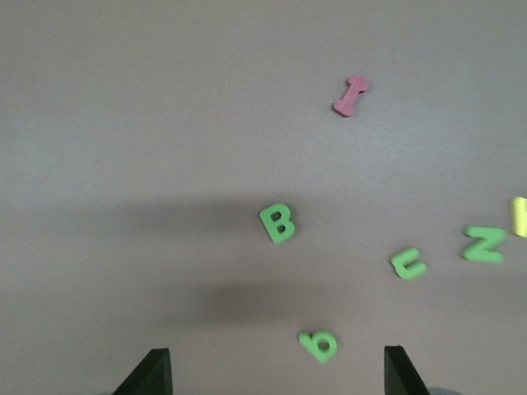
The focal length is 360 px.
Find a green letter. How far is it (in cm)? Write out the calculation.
Location: (276, 216)
Edge pixels: (271, 205), (287, 239)
Span in pixels = sqrt((287 - 271)^2 + (239 - 205)^2) = 38 px
Physical span ≈ 3.2 cm
Distance = focal length * physical span / span in pixels = 360 * 3.2 / 38 = 30.3 cm
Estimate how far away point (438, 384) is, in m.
0.328
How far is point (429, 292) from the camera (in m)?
0.320
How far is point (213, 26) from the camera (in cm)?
30.1
